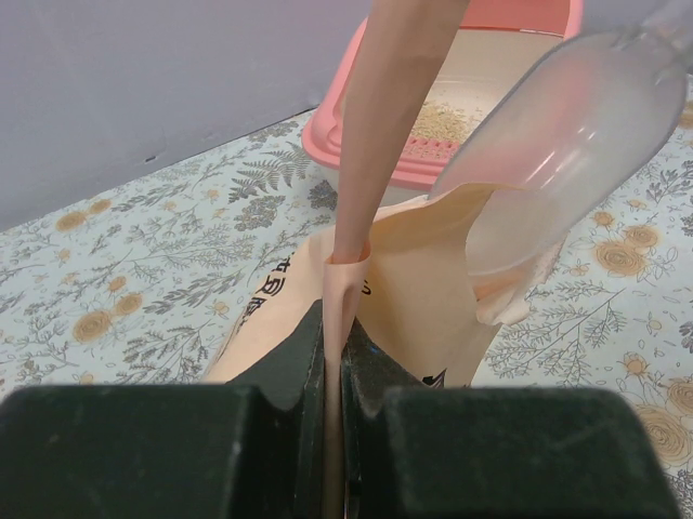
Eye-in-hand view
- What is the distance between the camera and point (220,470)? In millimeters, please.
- That's 34 mm.
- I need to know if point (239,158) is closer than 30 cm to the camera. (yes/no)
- no
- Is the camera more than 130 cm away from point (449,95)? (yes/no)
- no
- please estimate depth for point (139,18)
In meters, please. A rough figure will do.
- About 0.53 m from the camera.
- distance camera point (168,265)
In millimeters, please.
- The camera is 483 mm from point (168,265).
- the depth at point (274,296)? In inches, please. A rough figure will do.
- Maybe 6 in.
